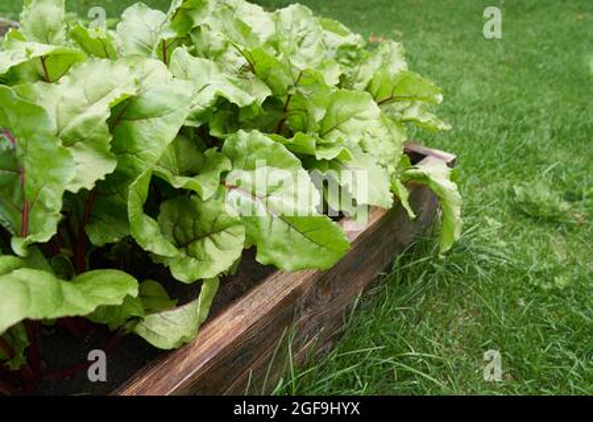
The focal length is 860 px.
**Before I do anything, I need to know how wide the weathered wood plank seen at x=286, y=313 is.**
0.14 meters

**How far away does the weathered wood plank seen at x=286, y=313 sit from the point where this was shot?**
1.41 meters

